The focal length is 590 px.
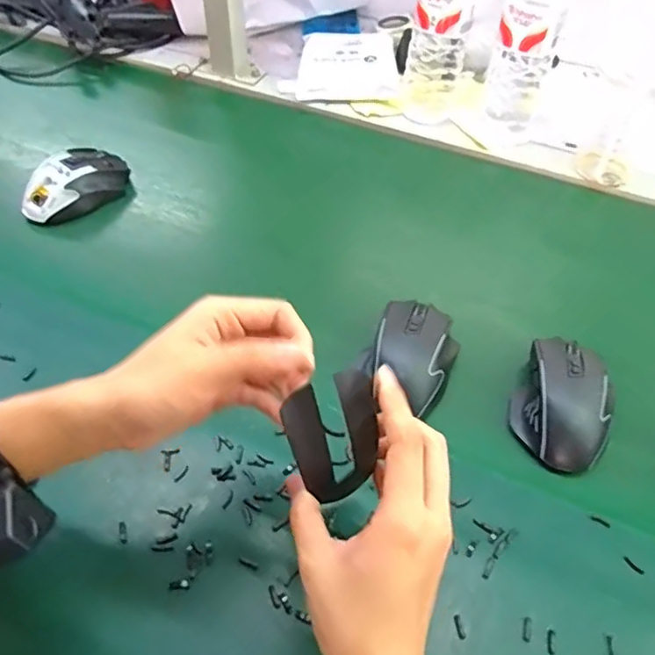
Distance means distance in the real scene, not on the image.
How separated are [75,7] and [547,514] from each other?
87.6cm

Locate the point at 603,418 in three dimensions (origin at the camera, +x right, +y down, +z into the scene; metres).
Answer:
(0.208, 0.068, 0.446)

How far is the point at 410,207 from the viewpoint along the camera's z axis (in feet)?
2.572

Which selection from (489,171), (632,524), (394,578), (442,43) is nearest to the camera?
(394,578)

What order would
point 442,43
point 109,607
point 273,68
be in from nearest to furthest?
point 109,607 < point 442,43 < point 273,68

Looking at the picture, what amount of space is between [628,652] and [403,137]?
1.947 feet

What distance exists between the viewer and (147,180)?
66.0cm

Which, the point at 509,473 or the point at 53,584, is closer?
the point at 53,584

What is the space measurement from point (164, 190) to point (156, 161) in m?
0.061

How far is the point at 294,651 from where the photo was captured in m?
0.354

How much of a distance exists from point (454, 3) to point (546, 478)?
1.648 ft

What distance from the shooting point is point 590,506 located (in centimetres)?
42.3

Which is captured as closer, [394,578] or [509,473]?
[394,578]

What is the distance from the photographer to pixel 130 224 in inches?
24.59

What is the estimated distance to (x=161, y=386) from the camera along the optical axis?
301 millimetres

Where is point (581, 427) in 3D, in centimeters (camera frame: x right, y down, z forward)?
(18.9, 7.4, 44.0)

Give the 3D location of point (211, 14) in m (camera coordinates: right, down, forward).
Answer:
(-0.152, -0.408, 0.771)

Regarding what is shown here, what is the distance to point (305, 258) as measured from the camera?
73.6 centimetres

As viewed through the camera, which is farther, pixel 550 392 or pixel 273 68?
pixel 273 68

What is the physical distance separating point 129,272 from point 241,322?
1.022ft

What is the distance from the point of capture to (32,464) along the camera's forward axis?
0.322m

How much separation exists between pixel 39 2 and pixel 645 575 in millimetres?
1025

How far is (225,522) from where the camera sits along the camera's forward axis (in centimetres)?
40.4
